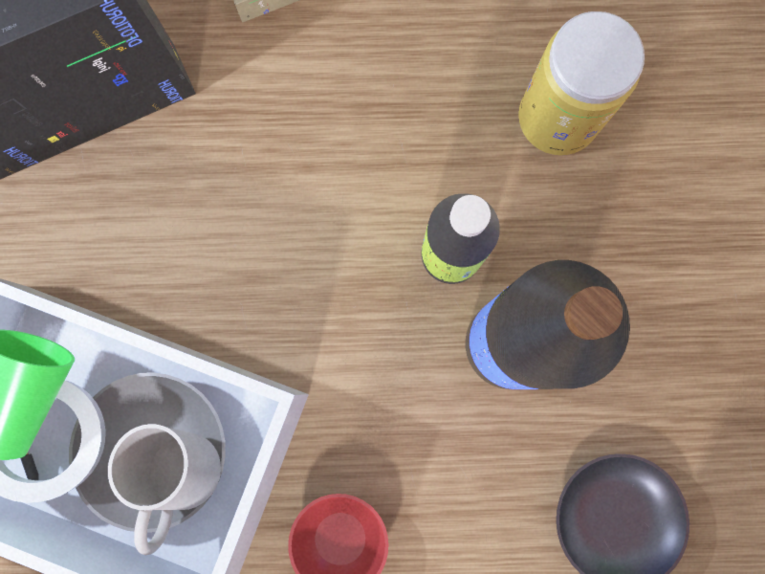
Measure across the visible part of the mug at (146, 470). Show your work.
Physical span: about 8.2 cm
Edges: (118, 442), (186, 509)
Span in the image = sqrt((186 - 118)^2 + (509 - 442)^2) = 95 px
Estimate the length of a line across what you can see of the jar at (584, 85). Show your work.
Physical span: about 7.8 cm
Edges: (539, 63), (622, 104)
Span in the image = sqrt((622 - 539)^2 + (104 - 63)^2) = 93 px
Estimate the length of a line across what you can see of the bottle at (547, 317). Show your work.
Physical span: about 8.5 cm
Edges: (547, 262), (547, 388)
Span in the image = 388 - 262 = 126 px
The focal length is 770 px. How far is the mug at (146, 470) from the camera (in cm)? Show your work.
Distance from the camera = focal length * physical span / span in the image = 770 * 8.2 / 95 = 66.5 cm
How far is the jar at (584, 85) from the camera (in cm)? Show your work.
Distance from the camera = focal length * physical span / span in the image = 770 * 7.8 / 93 = 64.6 cm
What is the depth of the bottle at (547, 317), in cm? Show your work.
Distance from the camera = focal length * physical span / span in the image = 770 * 8.5 / 126 = 51.9 cm
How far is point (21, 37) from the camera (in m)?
0.58
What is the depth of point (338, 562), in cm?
72.3
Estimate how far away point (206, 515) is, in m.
0.73
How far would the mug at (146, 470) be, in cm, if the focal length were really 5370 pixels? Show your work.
Distance from the camera = focal length * physical span / span in the image = 5370 * 8.2 / 95 = 463.5 cm
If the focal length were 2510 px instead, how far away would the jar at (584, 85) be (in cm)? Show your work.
Distance from the camera = focal length * physical span / span in the image = 2510 * 7.8 / 93 = 210.5 cm
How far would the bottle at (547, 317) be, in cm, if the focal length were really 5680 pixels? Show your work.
Distance from the camera = focal length * physical span / span in the image = 5680 * 8.5 / 126 = 383.2 cm
